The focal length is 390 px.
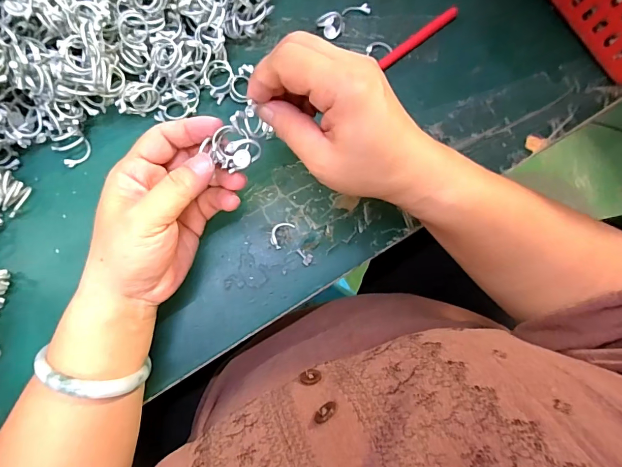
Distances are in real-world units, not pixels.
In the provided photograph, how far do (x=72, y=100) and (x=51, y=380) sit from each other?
0.664ft

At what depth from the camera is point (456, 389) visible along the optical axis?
0.183 m

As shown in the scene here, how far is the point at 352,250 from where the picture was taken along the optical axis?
0.309m

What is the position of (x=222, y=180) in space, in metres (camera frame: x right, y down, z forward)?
(-0.059, -0.035, 0.250)

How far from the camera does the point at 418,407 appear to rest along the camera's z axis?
0.177 m

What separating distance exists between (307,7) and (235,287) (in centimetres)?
25.0

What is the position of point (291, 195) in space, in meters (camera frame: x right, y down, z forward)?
(-0.016, -0.031, 0.312)

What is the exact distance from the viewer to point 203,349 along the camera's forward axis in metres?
0.286

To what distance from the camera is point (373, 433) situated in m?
0.182

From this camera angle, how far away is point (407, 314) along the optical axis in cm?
33.9

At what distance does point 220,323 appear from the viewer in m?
0.291

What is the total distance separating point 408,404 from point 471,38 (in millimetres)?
312

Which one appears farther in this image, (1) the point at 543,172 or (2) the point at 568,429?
(1) the point at 543,172

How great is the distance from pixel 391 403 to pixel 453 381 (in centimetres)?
3.1

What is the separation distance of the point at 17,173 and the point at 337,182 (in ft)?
0.852

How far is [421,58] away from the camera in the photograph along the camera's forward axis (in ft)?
1.126

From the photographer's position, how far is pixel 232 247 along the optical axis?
0.301m

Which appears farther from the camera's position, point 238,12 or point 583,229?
point 238,12

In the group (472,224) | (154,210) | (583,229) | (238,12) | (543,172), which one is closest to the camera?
(154,210)

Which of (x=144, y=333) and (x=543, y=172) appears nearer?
(x=144, y=333)

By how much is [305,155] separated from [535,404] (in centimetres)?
16.2

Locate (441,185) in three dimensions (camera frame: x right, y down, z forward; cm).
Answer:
(7.3, -2.7, 22.6)

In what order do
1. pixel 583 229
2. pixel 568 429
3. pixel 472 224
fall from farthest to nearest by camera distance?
pixel 583 229, pixel 472 224, pixel 568 429
